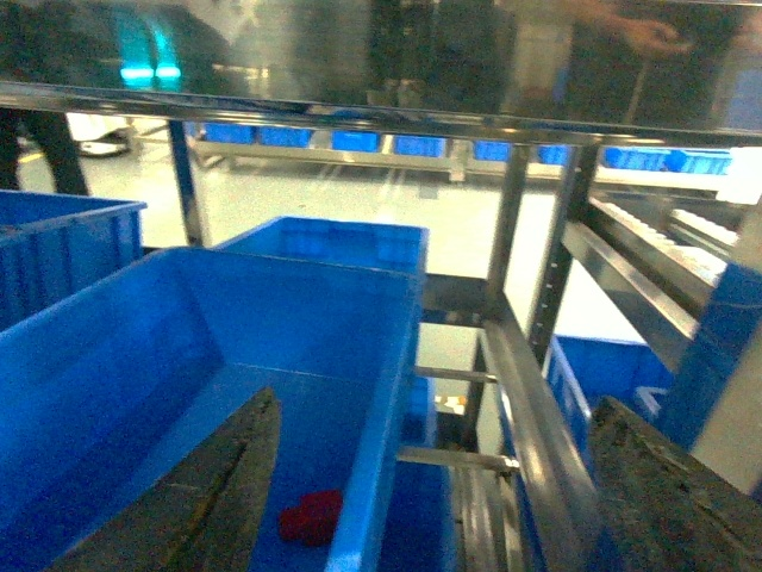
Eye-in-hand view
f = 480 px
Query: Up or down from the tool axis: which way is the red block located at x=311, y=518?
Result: down
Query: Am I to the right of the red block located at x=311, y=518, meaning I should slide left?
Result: Yep.
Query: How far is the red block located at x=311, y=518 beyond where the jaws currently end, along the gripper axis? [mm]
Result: 175
